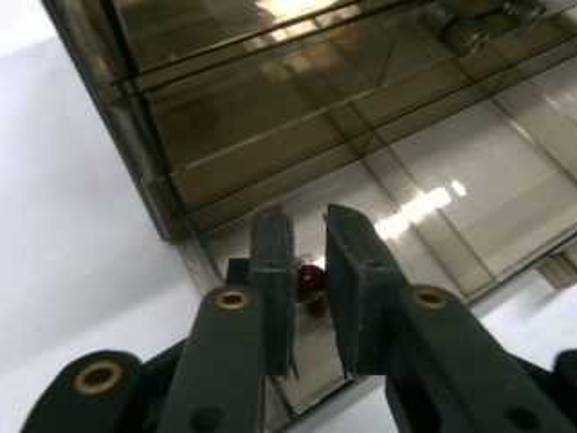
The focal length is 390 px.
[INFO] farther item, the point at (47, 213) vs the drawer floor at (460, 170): the drawer floor at (460, 170)
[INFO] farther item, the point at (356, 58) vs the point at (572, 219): the point at (572, 219)
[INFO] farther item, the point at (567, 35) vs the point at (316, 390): the point at (567, 35)
